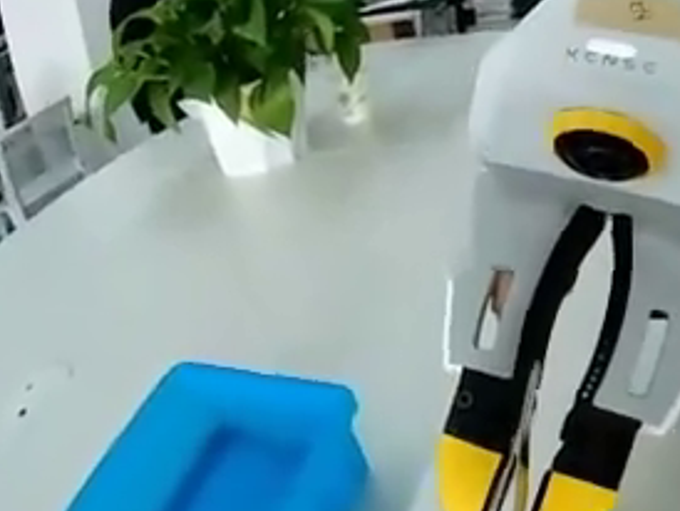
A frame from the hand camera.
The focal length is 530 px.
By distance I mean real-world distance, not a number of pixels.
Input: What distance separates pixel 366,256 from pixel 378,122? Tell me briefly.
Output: 41.6 cm
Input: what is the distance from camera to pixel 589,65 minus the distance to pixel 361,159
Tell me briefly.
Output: Around -58.1 cm, I think.
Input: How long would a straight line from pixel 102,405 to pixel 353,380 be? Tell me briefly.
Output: Approximately 20.3 cm.
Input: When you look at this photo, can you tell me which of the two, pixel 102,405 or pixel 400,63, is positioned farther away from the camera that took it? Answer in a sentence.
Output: Pixel 400,63, it's more distant.
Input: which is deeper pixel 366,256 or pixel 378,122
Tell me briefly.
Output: Pixel 378,122, I'd say.
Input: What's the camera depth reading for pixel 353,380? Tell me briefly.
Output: Somewhere near 32.0 cm.
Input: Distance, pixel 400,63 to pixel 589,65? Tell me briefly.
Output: Around 130.2 cm, point to point.
